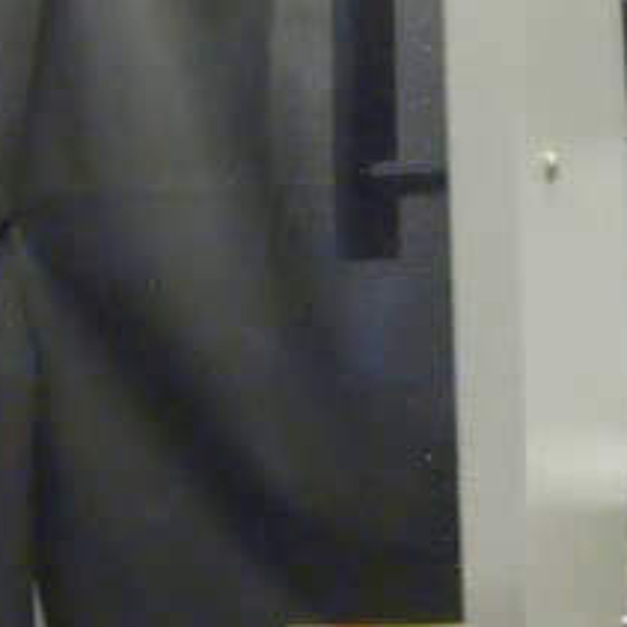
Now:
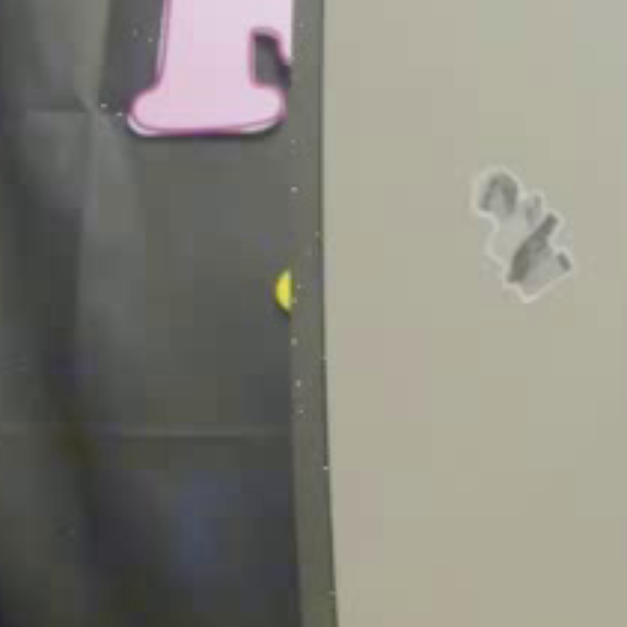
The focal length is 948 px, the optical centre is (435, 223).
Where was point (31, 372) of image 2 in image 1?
[222, 135]
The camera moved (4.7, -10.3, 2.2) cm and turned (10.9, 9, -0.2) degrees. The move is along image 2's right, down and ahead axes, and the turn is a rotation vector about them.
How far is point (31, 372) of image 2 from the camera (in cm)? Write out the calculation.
Same point in image 1: (222, 135)
Lens distortion: too large to triangulate
Estimated depth ≈ 95.7 cm
